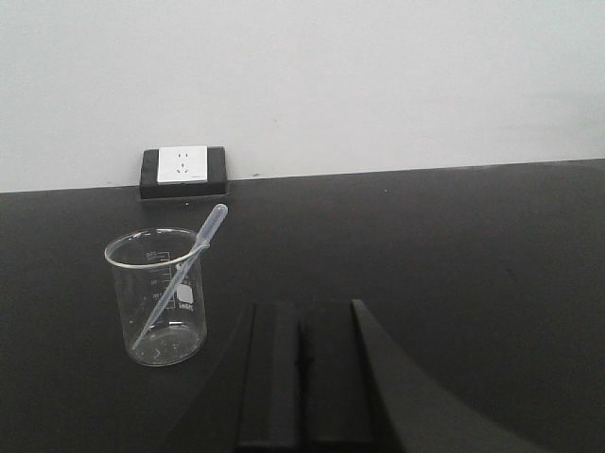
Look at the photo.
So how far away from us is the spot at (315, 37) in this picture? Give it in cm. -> about 84.5 cm
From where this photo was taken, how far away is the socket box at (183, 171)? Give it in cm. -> about 83.6 cm
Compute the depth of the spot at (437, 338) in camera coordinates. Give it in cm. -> about 41.5 cm
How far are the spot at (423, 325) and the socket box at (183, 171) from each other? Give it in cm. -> about 54.8 cm
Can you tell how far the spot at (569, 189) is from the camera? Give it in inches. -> about 31.4 in
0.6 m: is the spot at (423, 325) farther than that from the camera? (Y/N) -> N
